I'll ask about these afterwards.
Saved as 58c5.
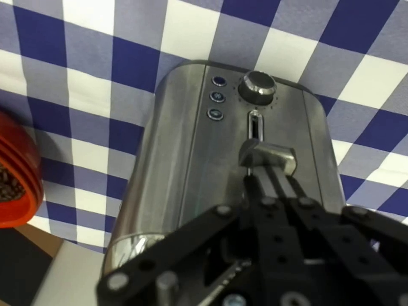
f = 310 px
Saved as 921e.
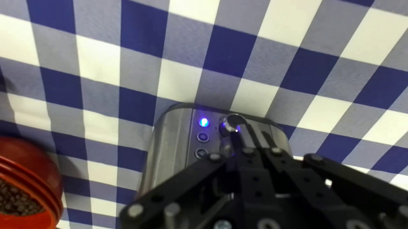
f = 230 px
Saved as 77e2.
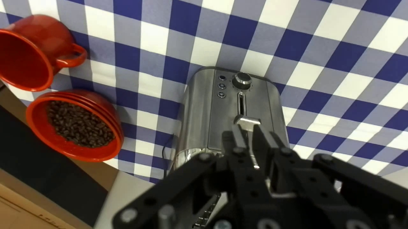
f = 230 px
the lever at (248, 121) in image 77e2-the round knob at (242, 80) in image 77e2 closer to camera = The lever
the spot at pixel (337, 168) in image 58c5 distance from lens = 21.3 centimeters
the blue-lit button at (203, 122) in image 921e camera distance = 22.4 centimeters
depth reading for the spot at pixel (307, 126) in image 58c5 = 22.9 centimeters
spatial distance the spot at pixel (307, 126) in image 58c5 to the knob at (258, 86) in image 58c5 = 4.7 centimeters
